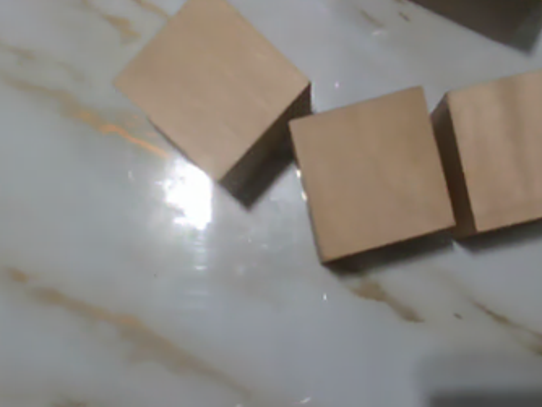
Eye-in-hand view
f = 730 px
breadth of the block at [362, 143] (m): 0.057
